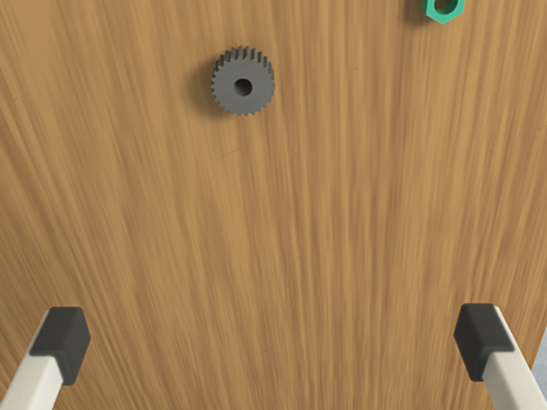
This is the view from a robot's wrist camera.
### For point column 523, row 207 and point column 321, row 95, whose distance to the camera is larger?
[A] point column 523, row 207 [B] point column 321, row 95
A

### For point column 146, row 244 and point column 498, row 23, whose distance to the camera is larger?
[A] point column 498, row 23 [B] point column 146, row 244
B

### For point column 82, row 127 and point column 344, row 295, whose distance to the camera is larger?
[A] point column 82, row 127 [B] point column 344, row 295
B

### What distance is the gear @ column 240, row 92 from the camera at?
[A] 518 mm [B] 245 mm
B

